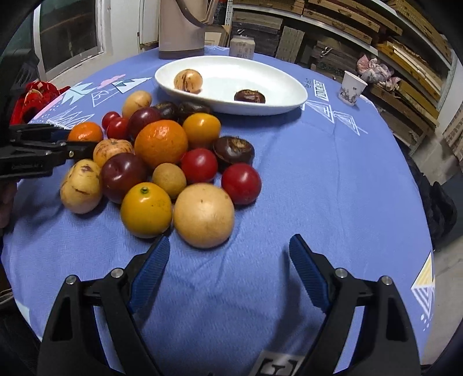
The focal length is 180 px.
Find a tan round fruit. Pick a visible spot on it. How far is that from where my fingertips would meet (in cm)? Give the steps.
Where the fingertips would meet: pixel (230, 239), depth ≈ 12.9 cm
Tan round fruit: pixel (203, 210), depth ≈ 10.5 cm
Ahead = object depth - fingertip depth = 10.5 - 12.9 = -2.4 cm
Right of the fingertips ≈ -1.6 cm
Down from the fingertips ≈ -2.4 cm
Straight-line distance = √(ahead² + right² + down²) = √((-2.4)² + (-1.6)² + (-2.4)²) = 3.8 cm
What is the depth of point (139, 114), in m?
0.15
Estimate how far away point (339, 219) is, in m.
0.14
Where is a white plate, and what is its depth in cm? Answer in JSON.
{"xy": [225, 75], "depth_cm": 31.0}
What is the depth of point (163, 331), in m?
0.08
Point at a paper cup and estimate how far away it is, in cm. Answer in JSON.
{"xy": [352, 86], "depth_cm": 31.5}
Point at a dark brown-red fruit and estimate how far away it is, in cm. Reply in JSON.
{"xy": [124, 170], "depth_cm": 11.0}
